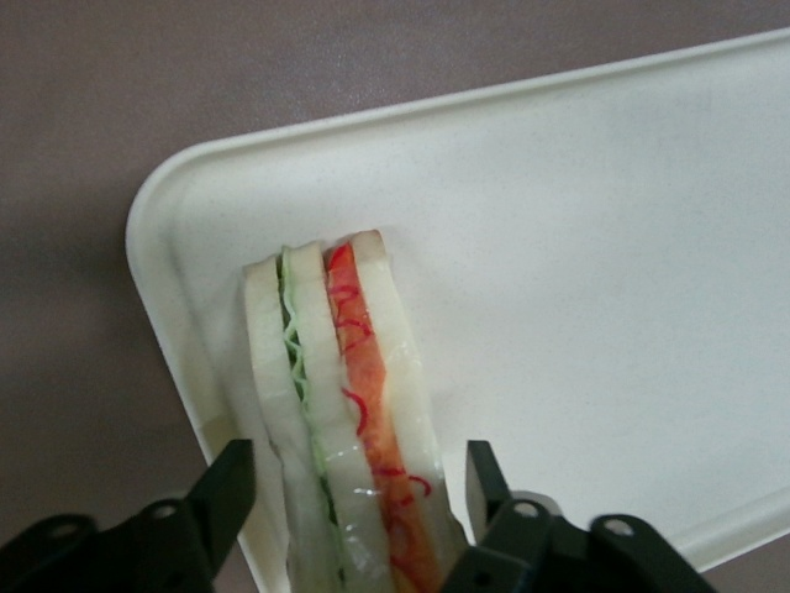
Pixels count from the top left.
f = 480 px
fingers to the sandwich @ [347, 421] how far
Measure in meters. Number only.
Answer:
0.039
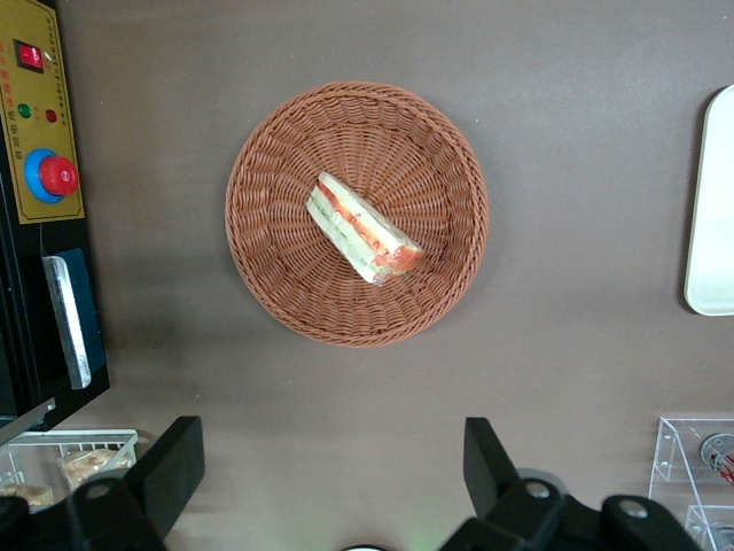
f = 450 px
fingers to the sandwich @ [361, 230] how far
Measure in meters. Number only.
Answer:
0.306
